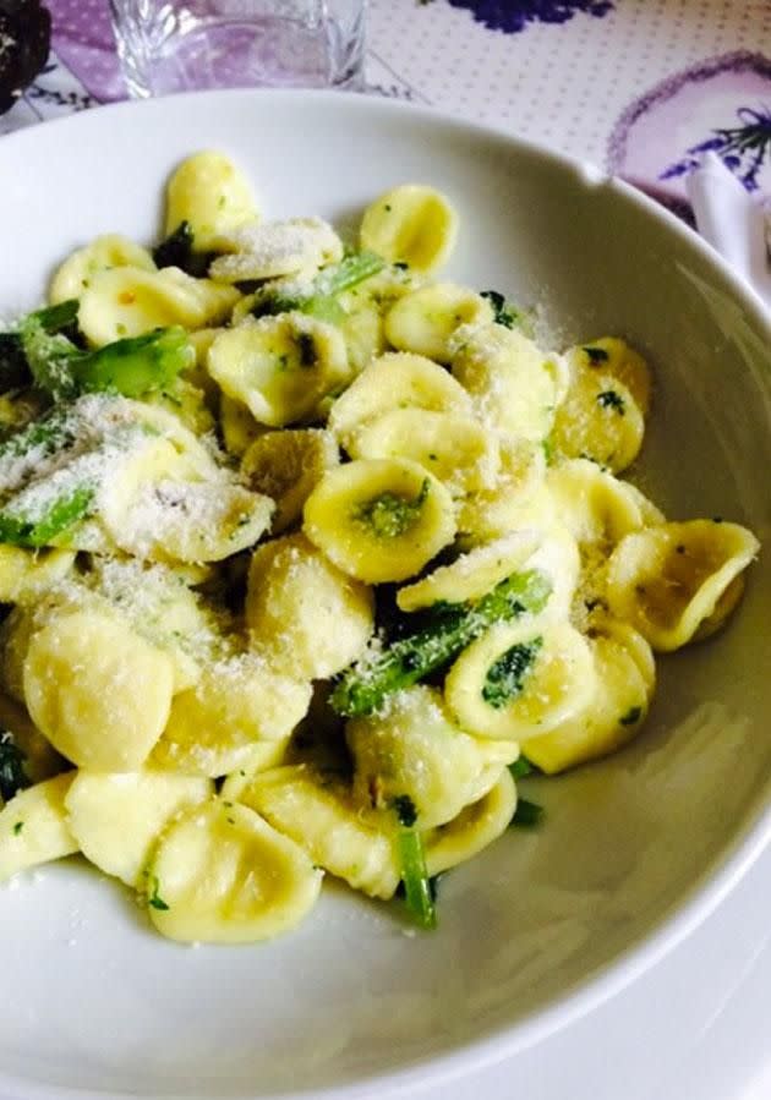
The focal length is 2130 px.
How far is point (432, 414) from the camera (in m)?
0.345
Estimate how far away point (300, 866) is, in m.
0.314
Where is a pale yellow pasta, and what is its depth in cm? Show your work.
Position in the image: (180, 509)
Edge pixels: (102, 493), (267, 527)
Apparent span = sqrt((267 - 102)**2 + (527 - 493)**2) = 168 px
Physical span ~ 2.6 cm
Depth = focal length * physical span / apparent span = 2130 * 2.6 / 168 = 33.0 cm
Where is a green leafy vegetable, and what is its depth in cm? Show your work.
Position in the image: (436, 641)
Edge pixels: (333, 705), (543, 575)
Apparent span = sqrt((543 - 333)**2 + (705 - 575)**2) = 247 px
Physical span ~ 3.8 cm
Depth = focal length * physical span / apparent span = 2130 * 3.8 / 247 = 32.8 cm
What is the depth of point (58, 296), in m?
0.381
